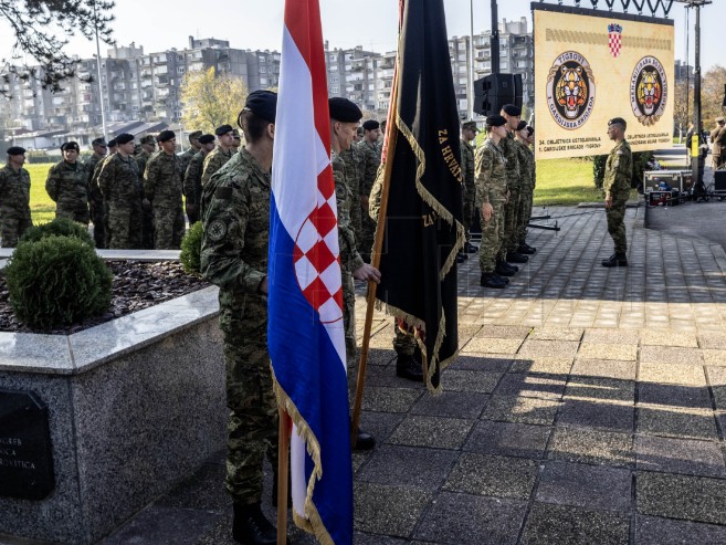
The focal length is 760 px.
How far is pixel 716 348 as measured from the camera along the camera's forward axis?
661cm

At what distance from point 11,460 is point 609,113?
12.4 metres

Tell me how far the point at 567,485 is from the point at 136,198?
33.0 ft

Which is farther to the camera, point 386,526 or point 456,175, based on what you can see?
point 456,175

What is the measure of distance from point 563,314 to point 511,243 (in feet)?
12.5

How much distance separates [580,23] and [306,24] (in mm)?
10907

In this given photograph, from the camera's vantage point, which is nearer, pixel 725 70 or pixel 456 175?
pixel 456 175

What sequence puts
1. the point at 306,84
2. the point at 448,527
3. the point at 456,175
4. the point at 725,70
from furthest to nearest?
the point at 725,70
the point at 456,175
the point at 448,527
the point at 306,84

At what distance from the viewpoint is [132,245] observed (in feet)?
42.4

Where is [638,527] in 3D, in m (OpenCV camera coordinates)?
(1.31, 1.22, 3.60)

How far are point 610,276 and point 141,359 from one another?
7.82 metres

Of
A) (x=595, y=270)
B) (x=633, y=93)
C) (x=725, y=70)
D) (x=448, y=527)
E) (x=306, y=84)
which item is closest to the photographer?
(x=306, y=84)

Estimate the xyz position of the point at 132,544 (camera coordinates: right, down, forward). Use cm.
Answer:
(-113, 133, 374)

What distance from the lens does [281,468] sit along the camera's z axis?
318cm

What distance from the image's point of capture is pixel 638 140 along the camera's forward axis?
49.1 ft

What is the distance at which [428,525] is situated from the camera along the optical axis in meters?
3.74

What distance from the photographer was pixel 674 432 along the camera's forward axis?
477cm

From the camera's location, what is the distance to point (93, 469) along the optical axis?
12.4 feet

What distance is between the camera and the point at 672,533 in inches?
139

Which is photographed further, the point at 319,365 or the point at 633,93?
the point at 633,93

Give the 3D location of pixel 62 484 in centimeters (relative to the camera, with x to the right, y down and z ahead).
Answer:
(-146, 103, 373)

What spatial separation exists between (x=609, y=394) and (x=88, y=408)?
363 centimetres

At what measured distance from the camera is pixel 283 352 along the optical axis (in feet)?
10.4
